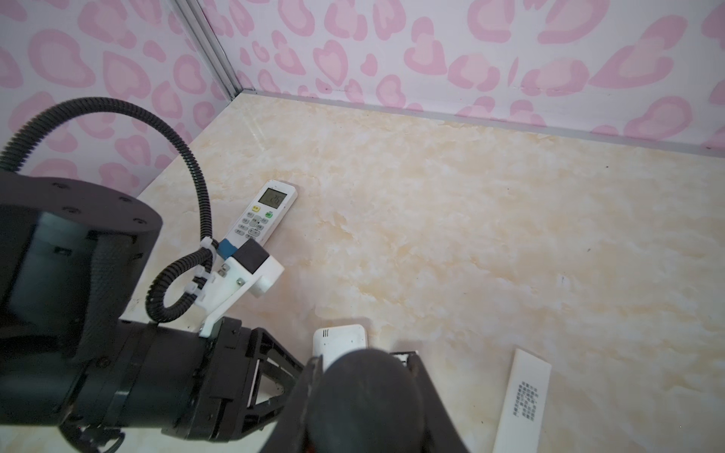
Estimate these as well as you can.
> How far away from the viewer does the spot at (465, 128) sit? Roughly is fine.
0.40 meters
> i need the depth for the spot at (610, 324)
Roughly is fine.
0.24 meters
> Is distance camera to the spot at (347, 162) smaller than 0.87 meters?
yes
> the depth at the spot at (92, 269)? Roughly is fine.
0.12 meters
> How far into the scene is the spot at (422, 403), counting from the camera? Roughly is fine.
0.07 meters
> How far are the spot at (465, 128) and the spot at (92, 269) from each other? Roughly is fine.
0.44 meters
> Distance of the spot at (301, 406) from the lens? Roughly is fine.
0.07 meters
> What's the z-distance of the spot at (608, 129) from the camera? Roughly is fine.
0.37 meters
